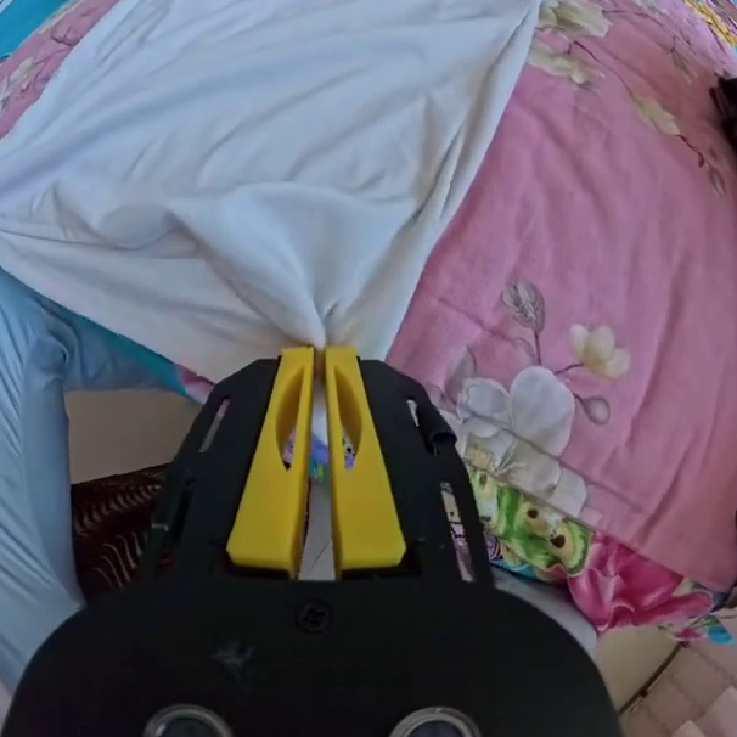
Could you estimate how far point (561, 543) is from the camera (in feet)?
0.565

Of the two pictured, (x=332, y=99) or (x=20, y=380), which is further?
(x=20, y=380)

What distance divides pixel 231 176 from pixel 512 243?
15.6cm

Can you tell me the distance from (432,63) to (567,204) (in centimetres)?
11.9

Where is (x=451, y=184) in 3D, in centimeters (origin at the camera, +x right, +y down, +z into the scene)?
(4.6, -9.4, 16.2)

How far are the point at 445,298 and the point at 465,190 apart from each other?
2.35 inches

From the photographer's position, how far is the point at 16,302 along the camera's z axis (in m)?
0.213

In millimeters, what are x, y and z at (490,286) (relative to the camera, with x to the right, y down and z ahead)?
(60, -39, 160)

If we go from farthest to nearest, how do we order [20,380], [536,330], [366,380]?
1. [20,380]
2. [536,330]
3. [366,380]

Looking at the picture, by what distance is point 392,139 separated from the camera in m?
0.166

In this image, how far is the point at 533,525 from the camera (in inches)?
7.04

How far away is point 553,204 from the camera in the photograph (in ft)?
0.532

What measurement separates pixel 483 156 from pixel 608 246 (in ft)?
0.279

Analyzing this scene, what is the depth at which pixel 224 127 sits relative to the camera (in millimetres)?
165

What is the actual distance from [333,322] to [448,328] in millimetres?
54

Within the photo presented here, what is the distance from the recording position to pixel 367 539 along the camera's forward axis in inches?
2.51

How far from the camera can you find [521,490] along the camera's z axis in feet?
0.566

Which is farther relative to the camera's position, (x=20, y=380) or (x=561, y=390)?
(x=20, y=380)

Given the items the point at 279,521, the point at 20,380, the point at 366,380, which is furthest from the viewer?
the point at 20,380

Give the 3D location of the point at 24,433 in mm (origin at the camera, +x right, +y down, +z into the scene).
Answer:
(-296, 63, 200)

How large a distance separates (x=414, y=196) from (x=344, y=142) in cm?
5.1

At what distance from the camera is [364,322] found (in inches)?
6.26

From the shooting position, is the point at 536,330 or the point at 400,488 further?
the point at 536,330
